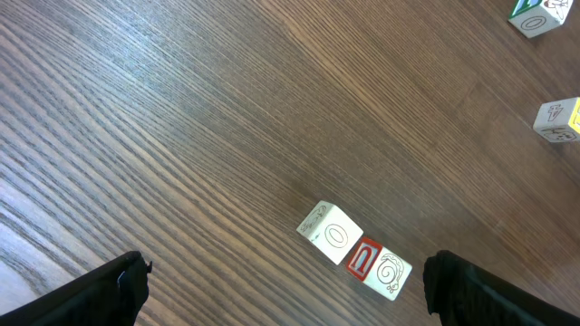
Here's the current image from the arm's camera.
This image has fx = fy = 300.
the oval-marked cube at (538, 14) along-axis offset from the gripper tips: 223 millimetres
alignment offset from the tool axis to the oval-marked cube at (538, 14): right: 222 millimetres, then up: 77 millimetres
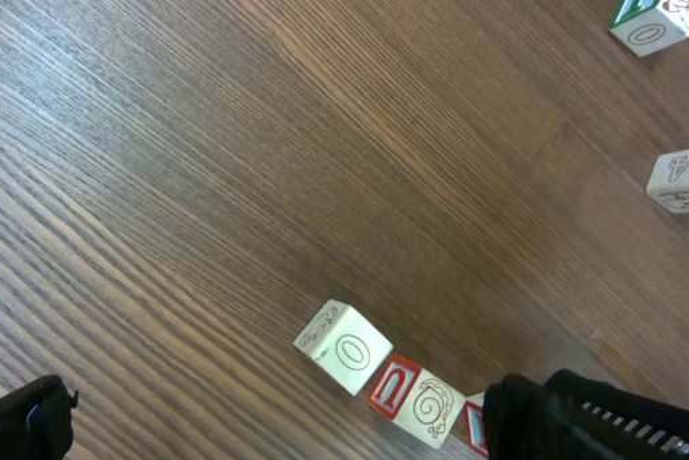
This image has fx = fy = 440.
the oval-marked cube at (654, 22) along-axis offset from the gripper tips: 223 millimetres
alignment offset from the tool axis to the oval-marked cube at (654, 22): right: 222 millimetres, then up: 77 millimetres
